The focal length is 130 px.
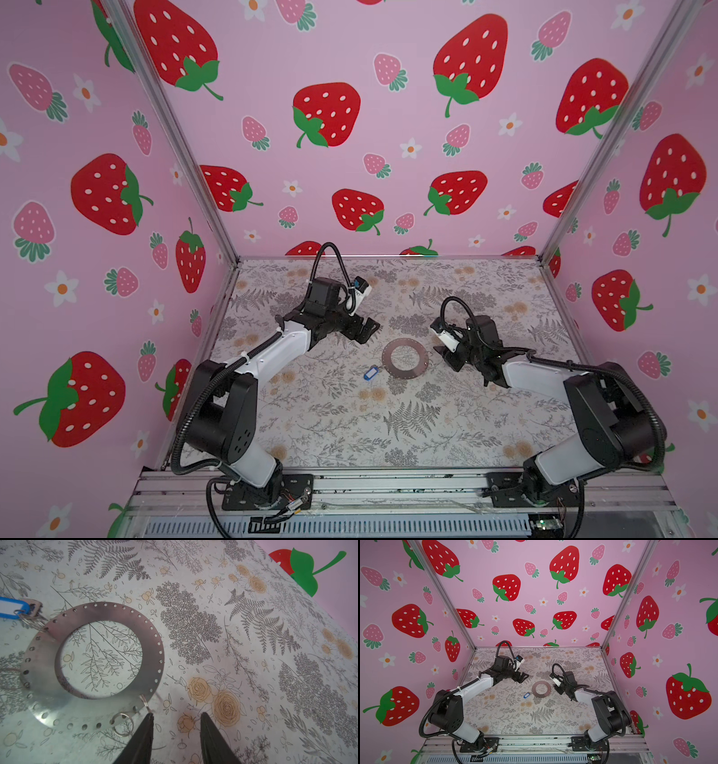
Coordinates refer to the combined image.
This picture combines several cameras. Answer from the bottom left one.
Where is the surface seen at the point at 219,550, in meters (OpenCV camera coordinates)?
(0.090, -0.194, 0.264)

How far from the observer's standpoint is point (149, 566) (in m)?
0.205

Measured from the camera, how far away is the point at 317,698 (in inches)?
7.81

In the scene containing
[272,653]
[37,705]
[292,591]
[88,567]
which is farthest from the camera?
[292,591]

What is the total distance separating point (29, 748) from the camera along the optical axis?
0.107 meters

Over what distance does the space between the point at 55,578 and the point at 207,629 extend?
0.697 feet

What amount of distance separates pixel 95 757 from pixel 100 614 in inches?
5.65

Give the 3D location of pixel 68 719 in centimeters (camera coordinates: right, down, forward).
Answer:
(-10.3, 6.3, 11.8)

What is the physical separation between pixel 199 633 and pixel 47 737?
192 mm

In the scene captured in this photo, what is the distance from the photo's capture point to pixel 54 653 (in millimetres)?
133

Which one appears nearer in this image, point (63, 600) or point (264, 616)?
point (63, 600)

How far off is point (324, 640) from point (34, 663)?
457 mm

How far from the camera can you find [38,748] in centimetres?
10.8

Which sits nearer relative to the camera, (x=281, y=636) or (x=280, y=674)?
(x=280, y=674)

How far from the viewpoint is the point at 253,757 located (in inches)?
5.80

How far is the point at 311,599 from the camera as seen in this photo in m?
0.288

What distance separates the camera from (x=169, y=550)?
22.8 centimetres

